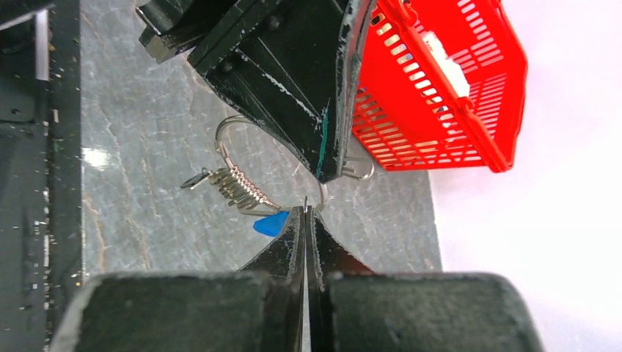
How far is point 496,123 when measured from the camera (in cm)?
56.3

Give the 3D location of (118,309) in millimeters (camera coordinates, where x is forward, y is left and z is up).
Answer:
(32, 19, -14)

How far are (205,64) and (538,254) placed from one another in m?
0.726

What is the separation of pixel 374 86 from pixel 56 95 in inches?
16.35

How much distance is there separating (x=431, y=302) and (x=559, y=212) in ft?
2.394

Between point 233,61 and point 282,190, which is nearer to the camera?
point 233,61

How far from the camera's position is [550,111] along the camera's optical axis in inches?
23.88

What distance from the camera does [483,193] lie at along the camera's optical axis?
27.52 inches

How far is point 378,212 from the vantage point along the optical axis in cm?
64.6

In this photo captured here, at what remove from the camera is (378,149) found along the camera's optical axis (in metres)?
0.623

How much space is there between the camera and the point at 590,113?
56.2cm

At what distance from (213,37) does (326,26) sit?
0.043 meters

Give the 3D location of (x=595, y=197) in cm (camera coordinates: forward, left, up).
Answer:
(55.5, -50.8, -3.7)

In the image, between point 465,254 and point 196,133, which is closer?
point 196,133

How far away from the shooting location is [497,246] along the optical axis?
675 millimetres

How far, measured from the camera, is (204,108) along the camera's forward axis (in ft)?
1.483

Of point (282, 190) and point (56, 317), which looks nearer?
point (56, 317)

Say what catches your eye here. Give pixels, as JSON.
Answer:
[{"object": "keyring", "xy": [220, 137]}]
